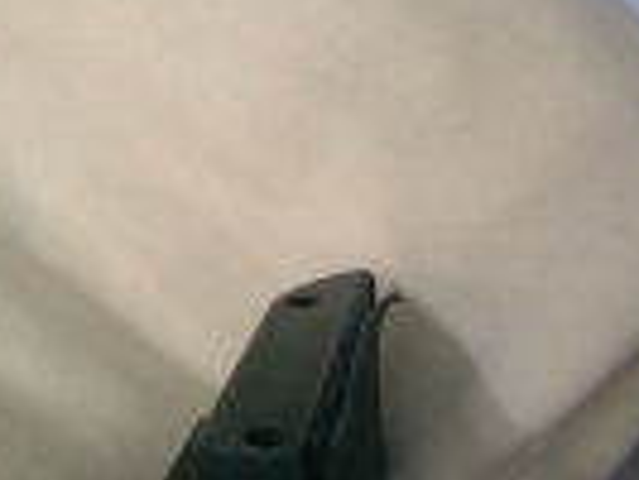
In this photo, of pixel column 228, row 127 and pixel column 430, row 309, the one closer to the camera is pixel column 430, row 309.
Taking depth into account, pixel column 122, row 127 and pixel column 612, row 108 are 6.5 cm apart.
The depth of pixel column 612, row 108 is 10.7 cm.
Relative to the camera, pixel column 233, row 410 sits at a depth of 7.9 cm.
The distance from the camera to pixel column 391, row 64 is 12.1 cm.
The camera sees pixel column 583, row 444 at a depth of 10.3 cm.
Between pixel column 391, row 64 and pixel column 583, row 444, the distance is 4.8 cm.
